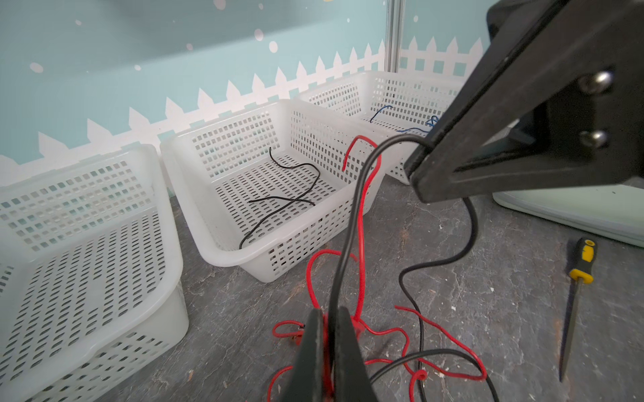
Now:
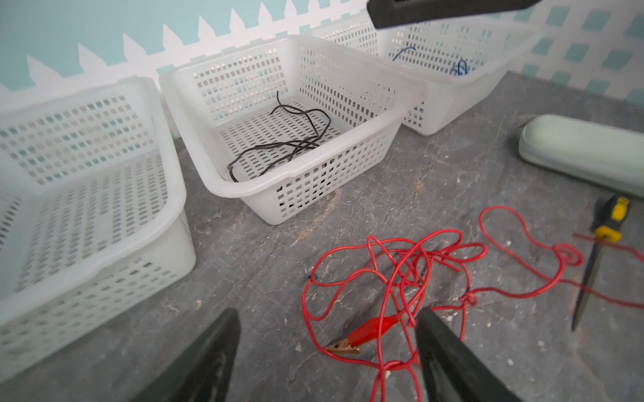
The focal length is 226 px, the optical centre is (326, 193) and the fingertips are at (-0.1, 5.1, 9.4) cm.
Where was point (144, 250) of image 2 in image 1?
[139, 325]
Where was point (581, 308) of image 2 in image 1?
[566, 355]
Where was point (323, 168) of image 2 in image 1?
[312, 227]
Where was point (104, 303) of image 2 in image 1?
[93, 383]
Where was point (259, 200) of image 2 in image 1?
[252, 263]
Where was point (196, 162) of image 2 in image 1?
[192, 230]
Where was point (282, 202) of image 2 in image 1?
[274, 262]
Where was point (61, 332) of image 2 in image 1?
out of view
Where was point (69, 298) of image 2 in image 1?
[59, 382]
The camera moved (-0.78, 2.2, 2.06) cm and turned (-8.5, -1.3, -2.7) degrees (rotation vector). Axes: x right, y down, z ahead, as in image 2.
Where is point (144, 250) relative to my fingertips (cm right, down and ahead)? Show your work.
In image 1: (139, 325)
Lens distortion: small, but non-square pixels can throw off triangulation
Depth by eye: about 17.5 cm
Right of the camera: about -14.2 cm
Down from the camera: about 4.1 cm
From the fingertips = (right, down, depth) - fingertips = (-14.2, 4.1, 17.5) - (-0.1, 5.1, 9.4) = (-14.1, -1.0, 8.1) cm
Between the fingers? no
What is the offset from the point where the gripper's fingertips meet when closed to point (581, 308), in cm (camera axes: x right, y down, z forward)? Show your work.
In image 1: (566, 355)
Lens distortion: small
Corrected for the turn = (566, 355) rotated by (8.5, 1.3, 2.7) degrees = (548, 322)
Shift in x = 548 - 581 = -33 px
Pixels from centre = 548 - 326 = 222 px
Depth = (focal length * move right - pixels from centre * move ahead) / shift = (226 * (-0.78) - 222 * 2.06) / (-33) = (-176.28 - 457.32) / (-33) = -633.6 / (-33) = 19.2 cm
Right of the camera: about 21.7 cm
Down from the camera: about 9.2 cm
From the fingertips = (right, down, depth) - fingertips = (21.7, 9.2, 19.2) - (-0.1, 5.1, 9.4) = (21.8, 4.1, 9.8) cm
Between the fingers? no
